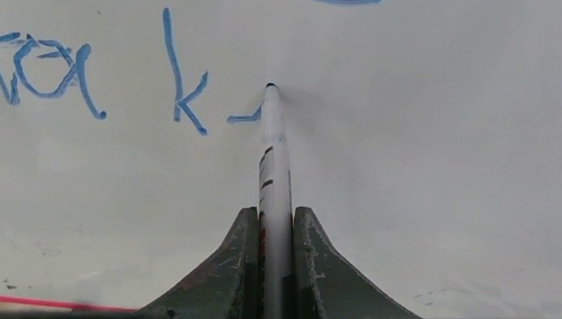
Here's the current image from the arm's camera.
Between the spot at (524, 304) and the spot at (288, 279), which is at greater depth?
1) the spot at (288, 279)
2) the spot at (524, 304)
2)
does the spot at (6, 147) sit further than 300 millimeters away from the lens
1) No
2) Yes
1)
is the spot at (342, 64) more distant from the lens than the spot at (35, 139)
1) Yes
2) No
2)
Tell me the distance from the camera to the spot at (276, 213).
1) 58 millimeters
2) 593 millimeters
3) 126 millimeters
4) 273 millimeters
3)
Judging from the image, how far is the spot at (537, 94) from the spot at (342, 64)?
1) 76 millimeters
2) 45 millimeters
1)
